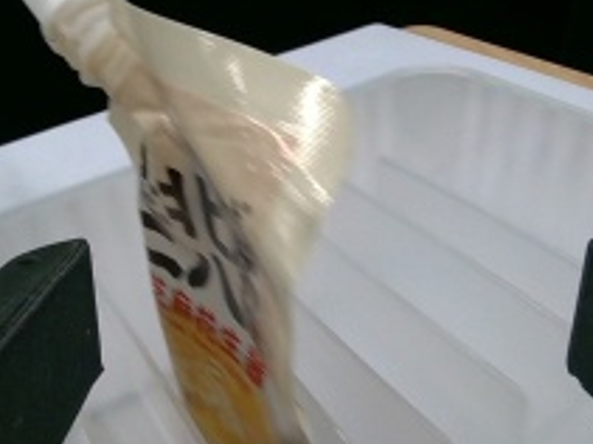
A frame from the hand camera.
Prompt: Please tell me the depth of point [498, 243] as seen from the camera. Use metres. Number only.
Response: 0.214

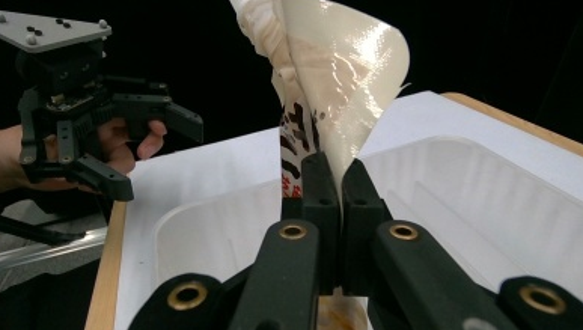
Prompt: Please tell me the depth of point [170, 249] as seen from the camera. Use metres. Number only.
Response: 0.201

